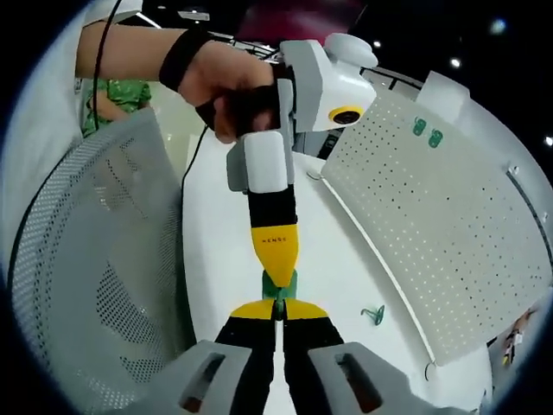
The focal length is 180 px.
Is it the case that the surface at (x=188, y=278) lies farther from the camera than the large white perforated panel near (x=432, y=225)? no
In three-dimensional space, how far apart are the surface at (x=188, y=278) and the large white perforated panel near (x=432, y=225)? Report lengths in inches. That's roughly 18.0in.
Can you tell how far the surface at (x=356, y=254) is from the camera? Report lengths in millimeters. The surface at (x=356, y=254) sits about 385mm away.
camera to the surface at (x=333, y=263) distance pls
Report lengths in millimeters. The depth is 337mm.
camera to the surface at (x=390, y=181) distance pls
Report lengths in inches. Depth: 15.0in.
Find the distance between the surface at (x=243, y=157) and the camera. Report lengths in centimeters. 9.3cm or so.
